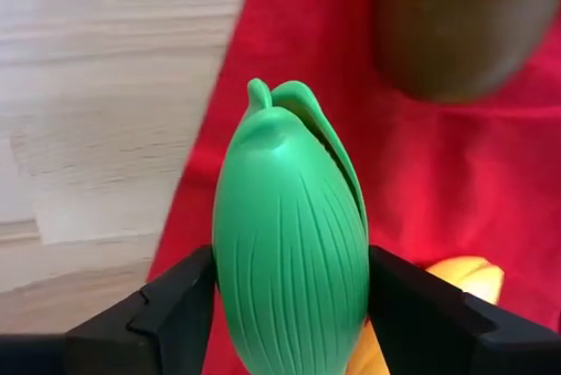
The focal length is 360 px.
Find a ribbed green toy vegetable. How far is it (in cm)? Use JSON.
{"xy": [290, 245], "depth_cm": 7.9}
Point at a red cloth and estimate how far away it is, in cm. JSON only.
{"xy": [487, 173], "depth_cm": 15.5}
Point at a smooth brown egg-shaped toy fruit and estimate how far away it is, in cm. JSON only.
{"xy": [453, 44], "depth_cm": 9.5}
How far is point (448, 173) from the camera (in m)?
0.153
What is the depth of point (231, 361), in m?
0.177
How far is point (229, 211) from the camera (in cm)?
8.3
